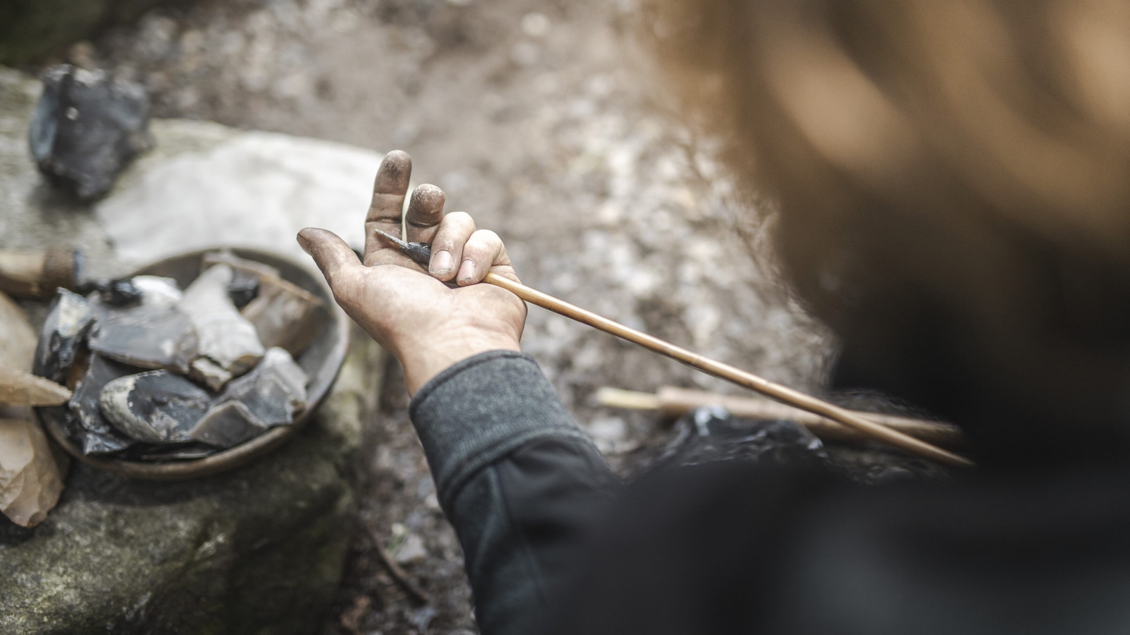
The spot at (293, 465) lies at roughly 62.8 centimeters from the camera.
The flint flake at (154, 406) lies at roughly 55.8 centimeters from the camera.
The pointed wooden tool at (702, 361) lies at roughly 51.2 centimeters from the camera.
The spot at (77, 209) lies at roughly 76.4 centimeters from the camera.
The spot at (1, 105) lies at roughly 81.4 centimeters from the camera.
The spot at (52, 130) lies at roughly 75.3 centimeters from the camera.
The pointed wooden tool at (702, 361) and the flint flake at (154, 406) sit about 43.7 centimeters from each other.
